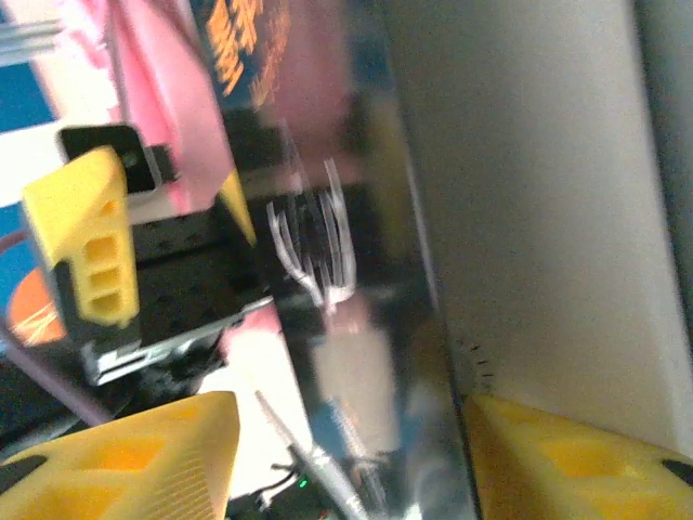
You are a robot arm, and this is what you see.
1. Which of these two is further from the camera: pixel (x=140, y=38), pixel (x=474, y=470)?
pixel (x=140, y=38)
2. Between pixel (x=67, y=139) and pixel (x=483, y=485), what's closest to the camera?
pixel (x=483, y=485)
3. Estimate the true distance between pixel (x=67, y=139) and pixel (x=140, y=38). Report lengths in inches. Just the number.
4.7
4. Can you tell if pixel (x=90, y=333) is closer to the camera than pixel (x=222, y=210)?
yes
